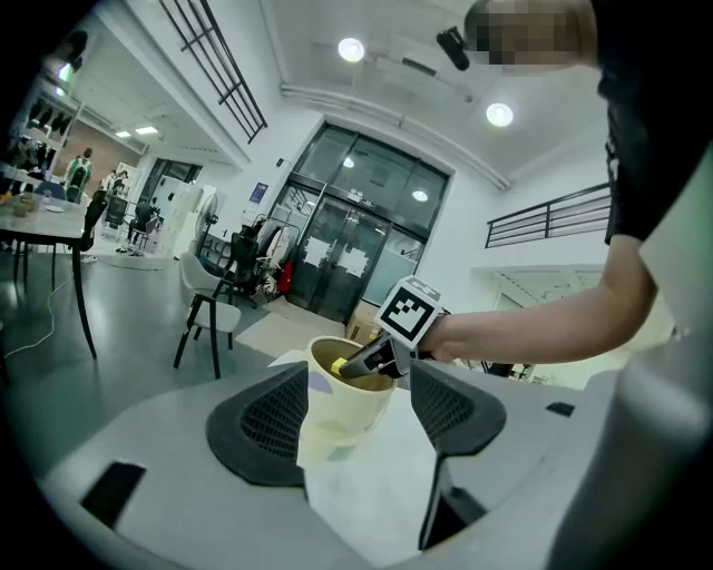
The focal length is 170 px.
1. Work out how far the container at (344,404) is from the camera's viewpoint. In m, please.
0.21 m.
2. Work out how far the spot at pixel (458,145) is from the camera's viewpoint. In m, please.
2.90 m.
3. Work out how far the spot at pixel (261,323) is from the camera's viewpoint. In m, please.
2.03 m.
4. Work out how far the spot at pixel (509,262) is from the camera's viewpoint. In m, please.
2.46 m.
